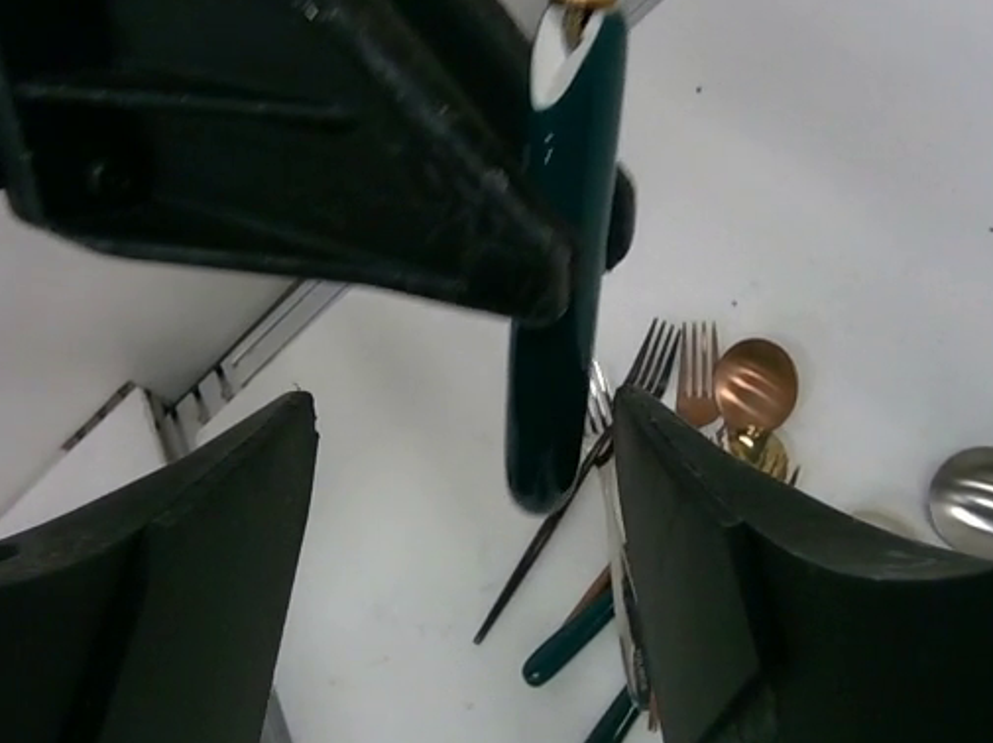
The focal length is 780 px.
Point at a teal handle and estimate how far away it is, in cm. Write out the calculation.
Location: (551, 657)
Opposite edges: (525, 680), (613, 601)
Apparent size = √((613 - 525)² + (680 - 601)²) = 118 px
Physical size ≈ 6.2 cm
Distance = focal length × physical size / apparent size = 780 × 6.2 / 118 = 41.0 cm
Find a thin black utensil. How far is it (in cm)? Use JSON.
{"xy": [655, 339], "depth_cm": 47.8}
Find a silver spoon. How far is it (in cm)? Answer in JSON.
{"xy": [992, 500], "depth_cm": 33.2}
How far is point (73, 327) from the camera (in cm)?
67.9
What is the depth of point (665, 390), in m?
0.459
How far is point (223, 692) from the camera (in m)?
0.095
